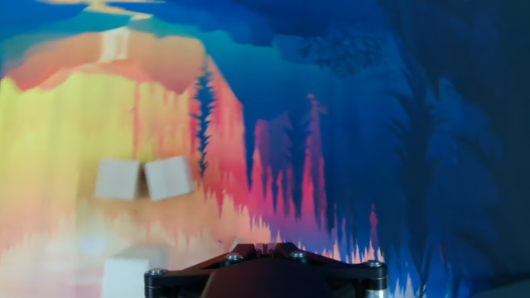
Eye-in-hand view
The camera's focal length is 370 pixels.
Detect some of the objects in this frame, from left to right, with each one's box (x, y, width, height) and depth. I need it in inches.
white cube: [95, 159, 46, 41], 11.7 in
white cube: [101, 245, 70, 53], 10.2 in
white cube: [144, 156, 50, 45], 11.8 in

